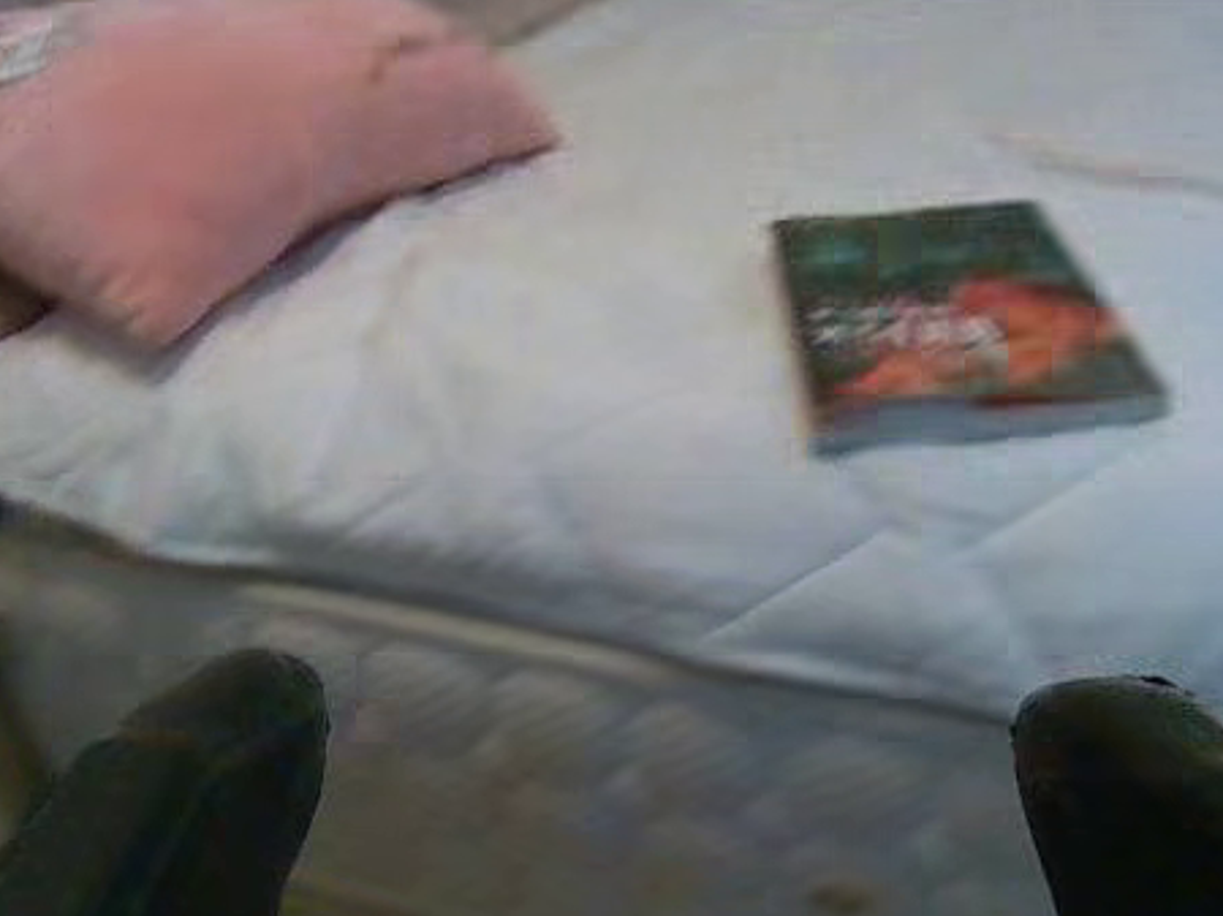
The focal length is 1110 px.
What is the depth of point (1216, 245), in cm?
54.4
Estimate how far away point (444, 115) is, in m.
0.72
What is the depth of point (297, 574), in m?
0.55
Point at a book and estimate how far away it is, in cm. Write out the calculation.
Pixel: (963, 316)
Opposite edges: (792, 339), (1112, 308)
Apparent size = sqrt((1112 - 792)**2 + (339 - 308)**2) = 321 px
Actual size ~ 14.6 cm
Distance = focal length * actual size / apparent size = 1110 * 14.6 / 321 = 50.5 cm
